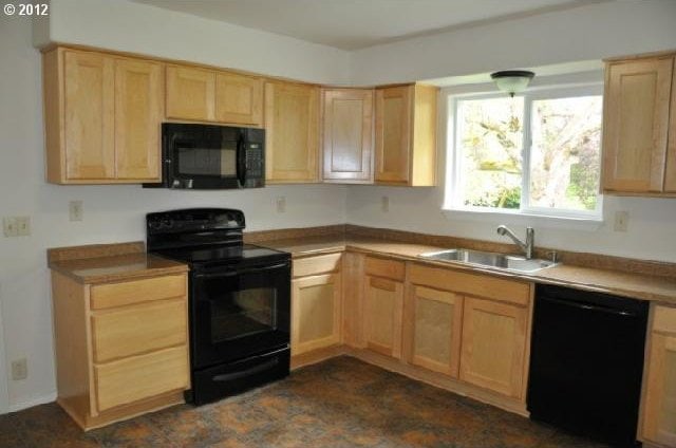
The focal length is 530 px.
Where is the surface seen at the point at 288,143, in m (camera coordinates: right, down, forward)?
(-0.36, -0.59, 3.90)

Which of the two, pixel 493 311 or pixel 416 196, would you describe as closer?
pixel 493 311

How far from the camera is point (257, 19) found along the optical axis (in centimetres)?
333

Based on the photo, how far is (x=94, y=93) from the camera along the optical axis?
9.55 feet

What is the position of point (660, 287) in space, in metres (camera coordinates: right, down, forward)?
(1.63, 0.32, 2.69)

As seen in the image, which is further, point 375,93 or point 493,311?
point 375,93

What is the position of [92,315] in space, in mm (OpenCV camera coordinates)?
(-1263, 470, 2729)

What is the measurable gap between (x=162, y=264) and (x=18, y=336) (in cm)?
93

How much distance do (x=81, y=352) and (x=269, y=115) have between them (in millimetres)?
1924

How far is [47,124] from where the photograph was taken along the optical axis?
3014mm

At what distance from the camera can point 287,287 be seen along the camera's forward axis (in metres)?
3.56

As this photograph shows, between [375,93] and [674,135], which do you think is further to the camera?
[375,93]

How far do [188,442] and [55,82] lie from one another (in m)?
2.03

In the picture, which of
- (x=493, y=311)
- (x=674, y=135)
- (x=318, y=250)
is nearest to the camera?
(x=674, y=135)

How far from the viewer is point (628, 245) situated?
124 inches

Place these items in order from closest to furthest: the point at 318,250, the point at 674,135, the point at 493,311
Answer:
the point at 674,135
the point at 493,311
the point at 318,250

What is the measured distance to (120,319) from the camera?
2826mm

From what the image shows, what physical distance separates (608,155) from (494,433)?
164 cm

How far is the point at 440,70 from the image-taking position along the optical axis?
11.9 ft

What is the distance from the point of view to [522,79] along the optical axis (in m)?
3.25

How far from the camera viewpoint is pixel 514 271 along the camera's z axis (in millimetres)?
3076

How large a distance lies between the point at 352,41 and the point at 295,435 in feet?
8.88

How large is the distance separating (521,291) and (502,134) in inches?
51.8
